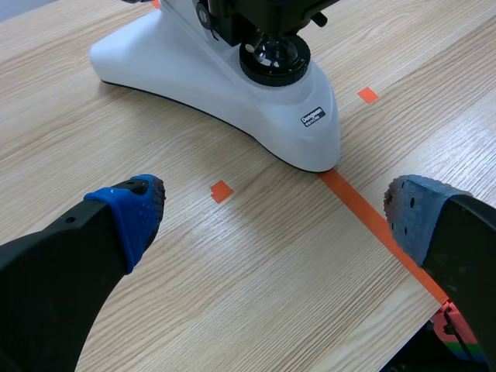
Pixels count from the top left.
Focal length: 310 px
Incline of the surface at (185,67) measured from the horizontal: 27 degrees
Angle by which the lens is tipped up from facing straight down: 27 degrees
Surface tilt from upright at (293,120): 72 degrees
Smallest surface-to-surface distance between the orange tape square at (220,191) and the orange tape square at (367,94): 192 millimeters
